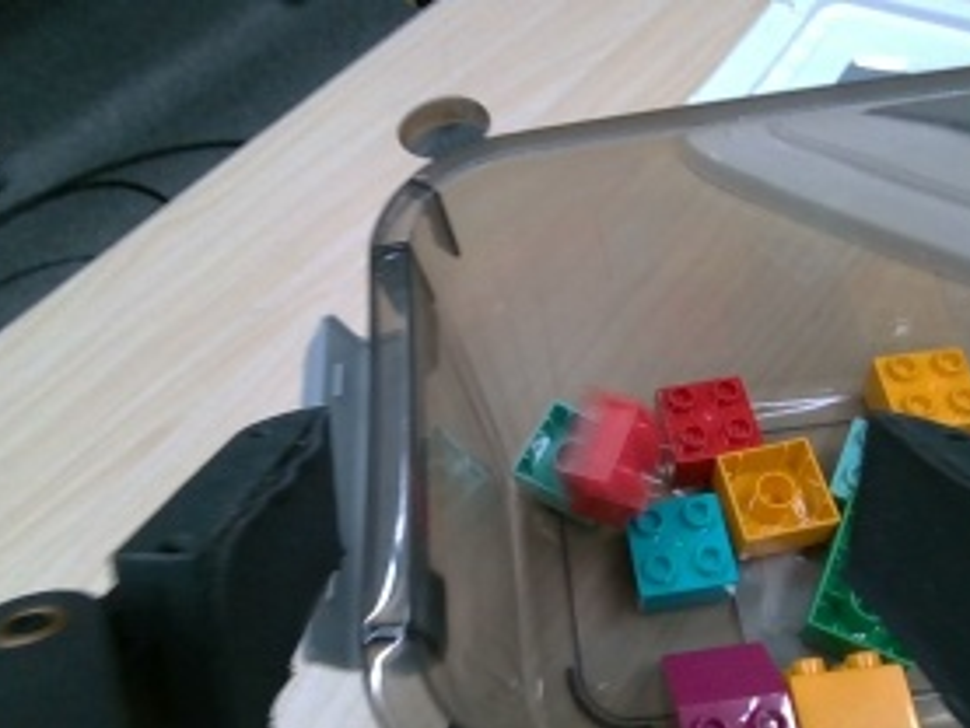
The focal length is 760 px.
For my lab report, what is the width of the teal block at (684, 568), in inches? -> 1.2 inches
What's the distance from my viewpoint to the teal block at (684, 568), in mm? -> 247 millimetres
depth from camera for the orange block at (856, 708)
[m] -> 0.208 metres
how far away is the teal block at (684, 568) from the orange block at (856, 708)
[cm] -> 6.4 centimetres
